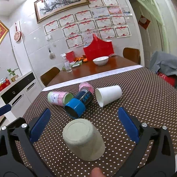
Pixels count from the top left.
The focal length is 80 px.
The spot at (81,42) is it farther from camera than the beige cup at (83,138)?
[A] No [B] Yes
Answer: B
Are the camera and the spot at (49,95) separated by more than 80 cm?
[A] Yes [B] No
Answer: B
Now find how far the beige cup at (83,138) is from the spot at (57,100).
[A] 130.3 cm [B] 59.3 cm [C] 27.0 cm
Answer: C
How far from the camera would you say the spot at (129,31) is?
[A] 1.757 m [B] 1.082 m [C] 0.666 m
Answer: B
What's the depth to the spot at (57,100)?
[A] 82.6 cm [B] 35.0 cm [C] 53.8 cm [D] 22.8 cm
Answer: B
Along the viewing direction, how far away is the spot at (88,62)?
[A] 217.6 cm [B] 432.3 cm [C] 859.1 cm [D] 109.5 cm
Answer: D
